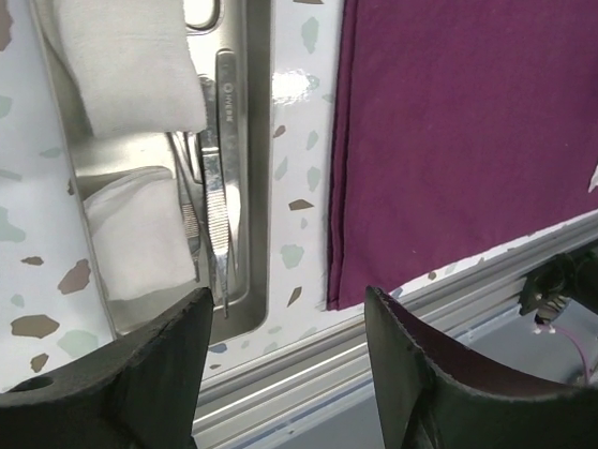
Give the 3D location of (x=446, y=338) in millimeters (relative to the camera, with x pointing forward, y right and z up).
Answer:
(96, 34, -26)

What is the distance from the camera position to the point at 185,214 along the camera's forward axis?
230mm

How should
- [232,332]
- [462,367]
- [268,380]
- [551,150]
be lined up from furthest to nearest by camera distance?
1. [551,150]
2. [268,380]
3. [232,332]
4. [462,367]

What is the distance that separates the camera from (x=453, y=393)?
0.063 meters

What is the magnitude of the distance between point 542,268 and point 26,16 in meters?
0.543

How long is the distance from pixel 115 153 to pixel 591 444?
0.663 feet

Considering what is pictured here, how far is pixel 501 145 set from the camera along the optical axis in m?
0.335

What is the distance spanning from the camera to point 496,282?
1.524 feet

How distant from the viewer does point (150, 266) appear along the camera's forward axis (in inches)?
8.79

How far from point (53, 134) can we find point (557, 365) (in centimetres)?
86.4

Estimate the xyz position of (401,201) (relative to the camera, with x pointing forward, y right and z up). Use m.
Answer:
(0.308, 0.076, 0.017)

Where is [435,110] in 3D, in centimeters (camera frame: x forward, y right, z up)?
(28.0, 9.3, 7.7)

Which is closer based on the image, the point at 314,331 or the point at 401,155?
the point at 401,155

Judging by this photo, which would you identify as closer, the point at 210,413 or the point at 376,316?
the point at 376,316

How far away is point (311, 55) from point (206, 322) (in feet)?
0.499

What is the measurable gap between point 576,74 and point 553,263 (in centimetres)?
25.4

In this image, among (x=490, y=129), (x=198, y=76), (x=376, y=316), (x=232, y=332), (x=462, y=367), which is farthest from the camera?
(x=490, y=129)

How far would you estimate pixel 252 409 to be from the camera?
0.353 m

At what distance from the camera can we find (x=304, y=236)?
28.5 centimetres

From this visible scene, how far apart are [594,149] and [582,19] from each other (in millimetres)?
158

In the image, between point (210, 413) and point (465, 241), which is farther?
point (465, 241)

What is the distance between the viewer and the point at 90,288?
22.7cm

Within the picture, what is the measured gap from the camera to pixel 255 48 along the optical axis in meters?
0.196
